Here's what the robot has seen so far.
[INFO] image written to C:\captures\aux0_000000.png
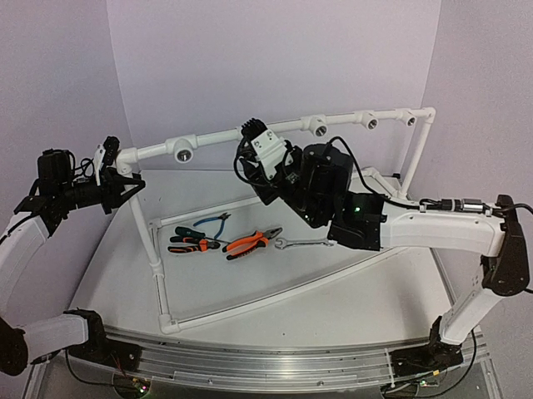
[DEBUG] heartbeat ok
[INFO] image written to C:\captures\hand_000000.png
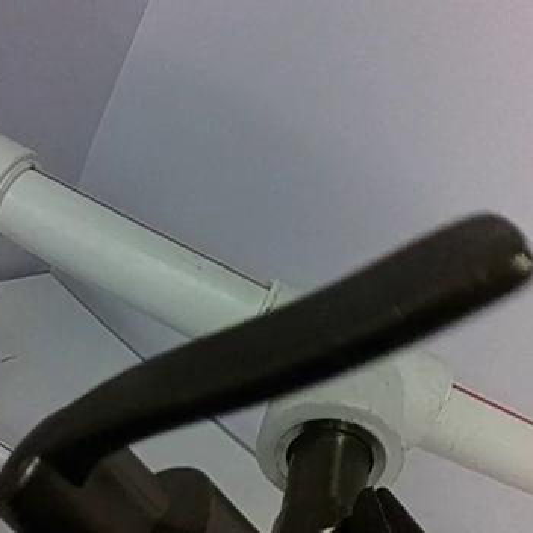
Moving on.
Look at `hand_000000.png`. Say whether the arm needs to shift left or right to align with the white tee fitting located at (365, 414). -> right
